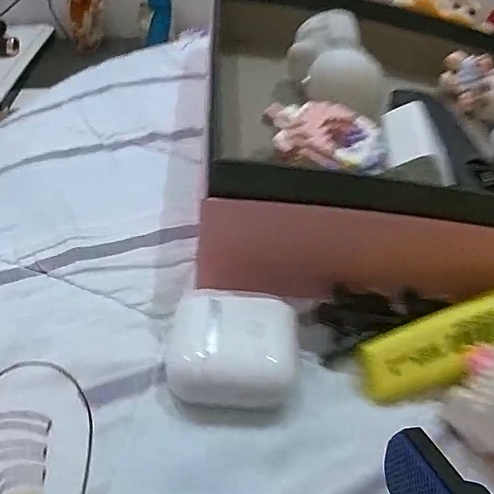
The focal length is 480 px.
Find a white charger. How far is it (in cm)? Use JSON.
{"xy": [230, 352], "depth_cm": 14.7}
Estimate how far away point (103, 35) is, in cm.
101.6
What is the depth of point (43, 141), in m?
0.24
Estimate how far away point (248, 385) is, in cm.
14.5
